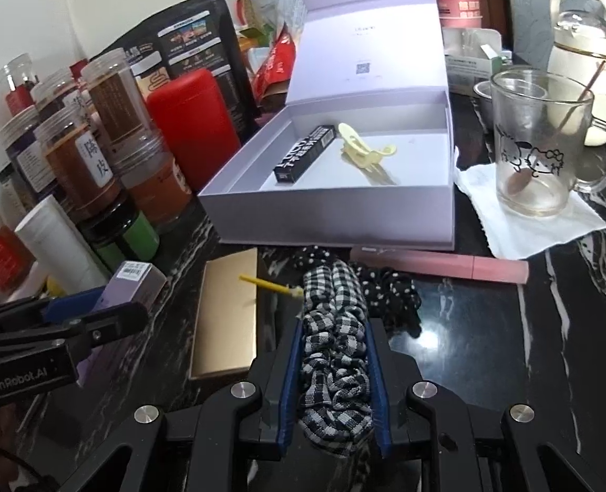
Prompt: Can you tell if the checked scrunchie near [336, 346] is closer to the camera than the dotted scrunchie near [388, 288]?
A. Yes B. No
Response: A

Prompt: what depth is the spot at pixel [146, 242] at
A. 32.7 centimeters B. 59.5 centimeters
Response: A

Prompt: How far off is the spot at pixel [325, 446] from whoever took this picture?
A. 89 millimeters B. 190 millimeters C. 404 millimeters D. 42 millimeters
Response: A

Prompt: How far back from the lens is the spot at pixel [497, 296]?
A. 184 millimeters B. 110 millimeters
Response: A

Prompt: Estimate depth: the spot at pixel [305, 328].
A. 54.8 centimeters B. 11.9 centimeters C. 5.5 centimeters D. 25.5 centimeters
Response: B

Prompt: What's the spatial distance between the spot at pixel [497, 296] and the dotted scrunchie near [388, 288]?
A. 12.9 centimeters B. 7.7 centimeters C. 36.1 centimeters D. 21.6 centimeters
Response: B

